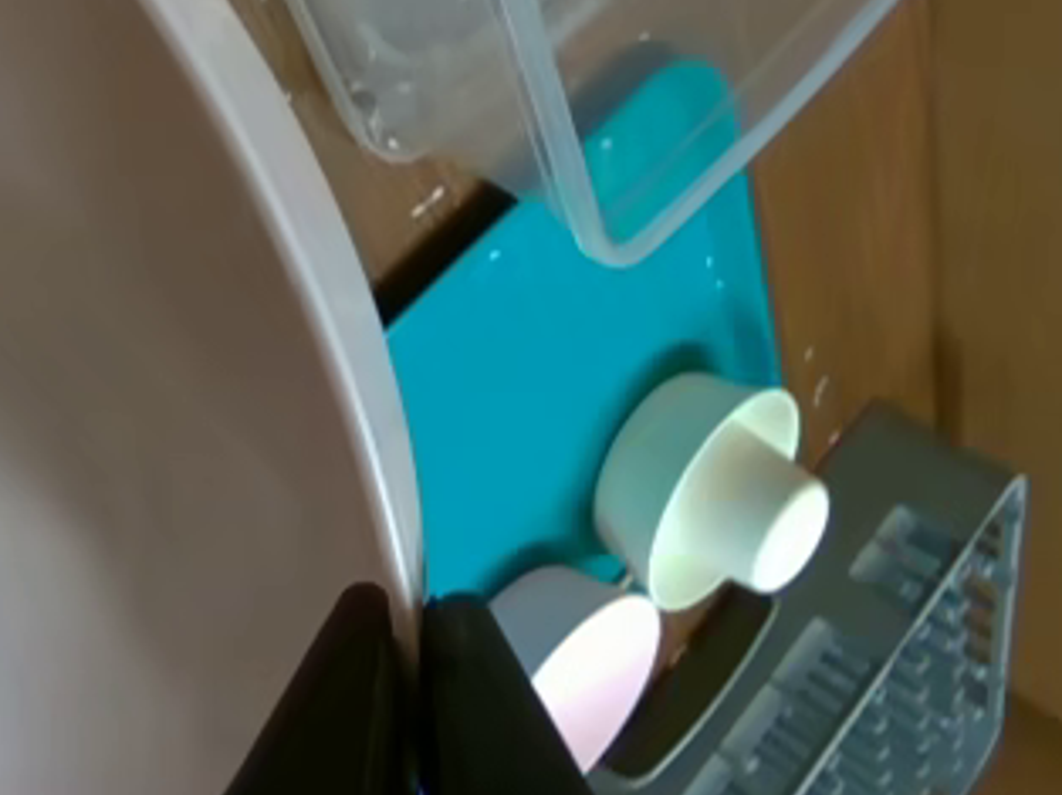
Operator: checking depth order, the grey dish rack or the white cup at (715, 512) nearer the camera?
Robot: white cup
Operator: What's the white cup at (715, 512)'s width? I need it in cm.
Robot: 9.4
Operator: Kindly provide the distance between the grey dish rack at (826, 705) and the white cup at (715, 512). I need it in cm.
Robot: 24.6
